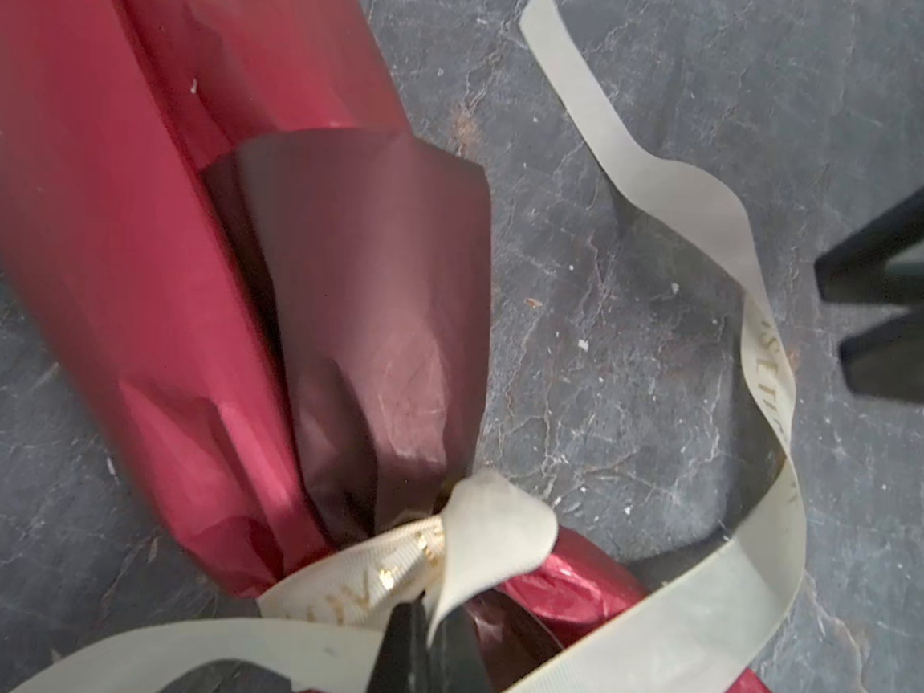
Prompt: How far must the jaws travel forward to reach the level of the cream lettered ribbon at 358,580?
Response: 23mm

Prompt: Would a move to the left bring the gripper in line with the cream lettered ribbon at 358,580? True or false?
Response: True

